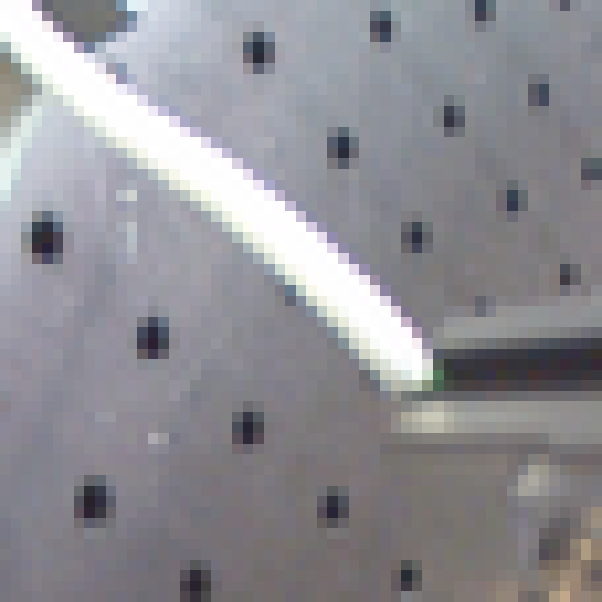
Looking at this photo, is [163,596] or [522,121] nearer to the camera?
[163,596]

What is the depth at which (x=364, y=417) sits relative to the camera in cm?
22.9

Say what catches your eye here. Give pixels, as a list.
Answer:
- cable [258, 237]

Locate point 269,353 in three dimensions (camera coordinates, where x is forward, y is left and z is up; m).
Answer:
(0.213, 0.006, -0.008)

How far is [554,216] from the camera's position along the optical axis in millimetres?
273

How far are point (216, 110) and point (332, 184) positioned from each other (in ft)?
0.099

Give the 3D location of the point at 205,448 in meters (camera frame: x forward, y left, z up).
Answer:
(0.203, 0.017, -0.020)

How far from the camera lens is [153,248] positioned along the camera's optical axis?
0.645ft

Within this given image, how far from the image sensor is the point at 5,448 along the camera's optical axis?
0.177 m

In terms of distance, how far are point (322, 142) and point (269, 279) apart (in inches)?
1.00

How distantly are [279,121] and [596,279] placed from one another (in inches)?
4.25

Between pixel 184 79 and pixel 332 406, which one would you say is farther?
pixel 332 406

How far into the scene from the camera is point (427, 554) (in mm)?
239

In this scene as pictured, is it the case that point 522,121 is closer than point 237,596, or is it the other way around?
point 237,596

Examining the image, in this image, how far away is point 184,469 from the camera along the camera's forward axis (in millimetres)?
200

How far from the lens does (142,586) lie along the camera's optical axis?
0.193 metres

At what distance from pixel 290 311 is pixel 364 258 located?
2.2 centimetres

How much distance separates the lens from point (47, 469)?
0.182m
